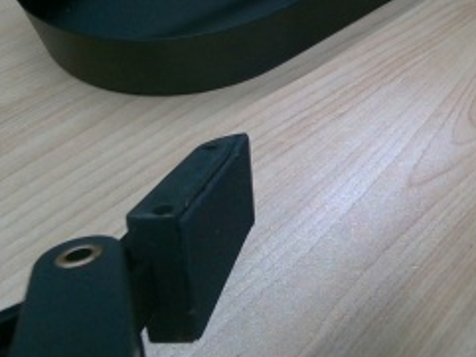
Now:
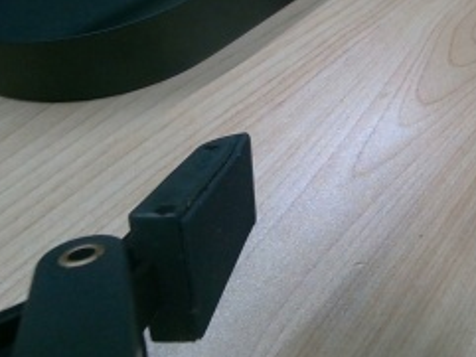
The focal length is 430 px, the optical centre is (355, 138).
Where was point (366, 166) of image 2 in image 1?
[421, 178]
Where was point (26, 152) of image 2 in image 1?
[114, 137]
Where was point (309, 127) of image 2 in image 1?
[368, 137]
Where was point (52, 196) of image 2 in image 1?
[137, 178]
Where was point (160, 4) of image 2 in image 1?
[235, 15]
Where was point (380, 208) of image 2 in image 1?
[433, 216]
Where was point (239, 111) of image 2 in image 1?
[305, 117]
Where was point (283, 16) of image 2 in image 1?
[346, 35]
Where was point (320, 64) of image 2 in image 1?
[380, 81]
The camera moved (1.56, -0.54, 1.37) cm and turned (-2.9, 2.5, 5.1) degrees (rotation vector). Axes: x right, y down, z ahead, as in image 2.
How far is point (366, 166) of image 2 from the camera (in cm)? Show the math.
Match in image 1: (421, 178)
Lens distortion: small
Without the rotation = (421, 178) rotated by (2.9, -2.5, -5.1) degrees = (404, 151)
Shift in x = 404 - 366 = 38 px
Pixels from centre = 404 - 355 = 49 px
Depth = (focal length * move right - pixels from centre * move ahead) / shift = (430 * 1.56 - 49 * 1.37) / 38 = (670.8 - 67.13) / 38 = 603.67 / 38 = 15.9 cm
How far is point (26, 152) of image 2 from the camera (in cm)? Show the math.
Match in image 1: (114, 137)
Lens distortion: small
Without the rotation = (114, 137) rotated by (2.9, -2.5, -5.1) degrees = (89, 138)
Shift in x = 89 - 26 = 63 px
Pixels from centre = 89 - 355 = -266 px
Depth = (focal length * move right - pixels from centre * move ahead) / shift = (430 * 1.56 - (-266) * 1.37) / 63 = (670.8 - (-364.42)) / 63 = 1035.22 / 63 = 16.4 cm
